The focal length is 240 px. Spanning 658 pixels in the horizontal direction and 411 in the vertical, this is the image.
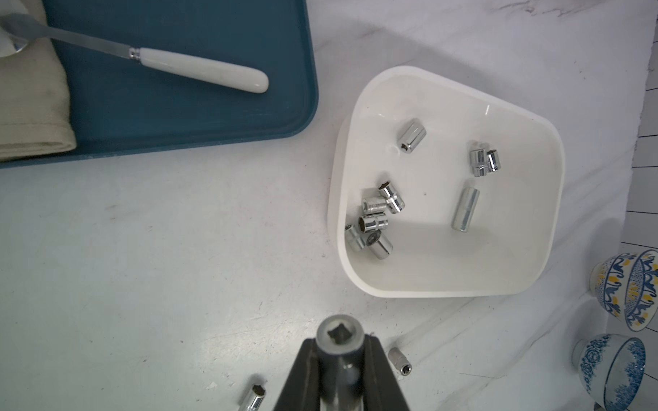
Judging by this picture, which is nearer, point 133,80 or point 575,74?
point 133,80

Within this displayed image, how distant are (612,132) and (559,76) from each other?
0.16m

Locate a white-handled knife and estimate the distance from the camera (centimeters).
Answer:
(202, 68), 17.5 centimeters

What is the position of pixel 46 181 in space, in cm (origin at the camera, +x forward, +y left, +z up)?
(16.6, 18.8, 1.5)

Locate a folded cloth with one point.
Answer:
(17, 104)

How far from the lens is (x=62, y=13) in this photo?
0.523 feet

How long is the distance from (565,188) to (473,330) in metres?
0.24

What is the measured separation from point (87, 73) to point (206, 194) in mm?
102

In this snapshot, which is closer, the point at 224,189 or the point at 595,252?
the point at 224,189

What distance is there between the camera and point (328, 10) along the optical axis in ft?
0.70

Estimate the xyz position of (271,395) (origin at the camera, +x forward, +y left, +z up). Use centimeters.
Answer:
(23.6, 5.6, -17.4)

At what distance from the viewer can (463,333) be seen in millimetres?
317

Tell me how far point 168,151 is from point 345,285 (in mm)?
192

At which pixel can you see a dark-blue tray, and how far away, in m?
(164,115), 0.182 m

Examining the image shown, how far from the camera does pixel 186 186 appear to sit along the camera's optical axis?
0.633ft

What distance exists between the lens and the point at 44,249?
16.9 centimetres

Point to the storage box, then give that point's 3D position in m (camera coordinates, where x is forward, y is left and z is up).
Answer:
(353, 142), at (0.168, -0.017, 0.041)

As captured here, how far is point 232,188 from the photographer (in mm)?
204

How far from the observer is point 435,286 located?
0.714 feet

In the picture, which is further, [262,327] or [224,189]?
[262,327]

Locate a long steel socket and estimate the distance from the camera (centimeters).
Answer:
(339, 331), 7.4 centimeters

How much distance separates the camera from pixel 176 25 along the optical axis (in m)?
0.18
